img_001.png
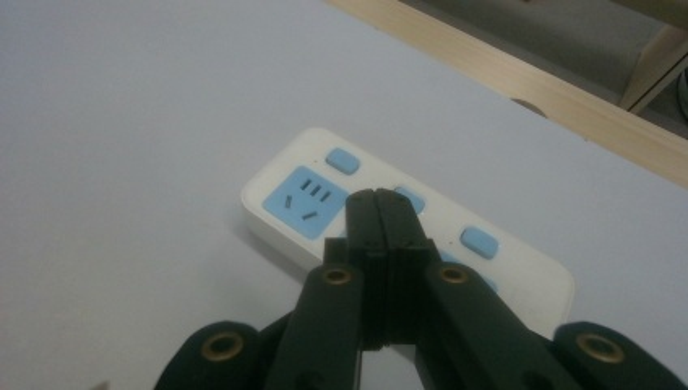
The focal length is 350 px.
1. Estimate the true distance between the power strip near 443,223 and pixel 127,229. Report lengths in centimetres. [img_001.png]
17.4
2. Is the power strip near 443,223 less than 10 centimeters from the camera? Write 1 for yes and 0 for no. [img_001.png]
0
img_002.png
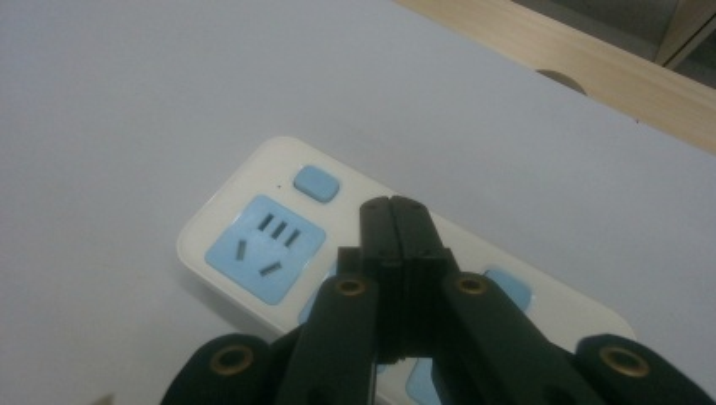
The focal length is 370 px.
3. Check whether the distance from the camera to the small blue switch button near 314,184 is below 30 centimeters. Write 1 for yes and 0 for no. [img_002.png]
1
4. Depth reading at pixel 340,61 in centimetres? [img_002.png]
23.2
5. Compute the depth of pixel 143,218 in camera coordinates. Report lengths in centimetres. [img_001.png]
20.1
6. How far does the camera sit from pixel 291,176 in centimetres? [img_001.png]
19.1
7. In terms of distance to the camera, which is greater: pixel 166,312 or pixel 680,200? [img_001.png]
pixel 680,200
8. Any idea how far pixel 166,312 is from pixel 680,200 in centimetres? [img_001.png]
34.4
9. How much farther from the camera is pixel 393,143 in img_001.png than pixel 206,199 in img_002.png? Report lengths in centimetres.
7.2
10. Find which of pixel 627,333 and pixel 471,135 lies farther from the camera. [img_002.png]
pixel 471,135
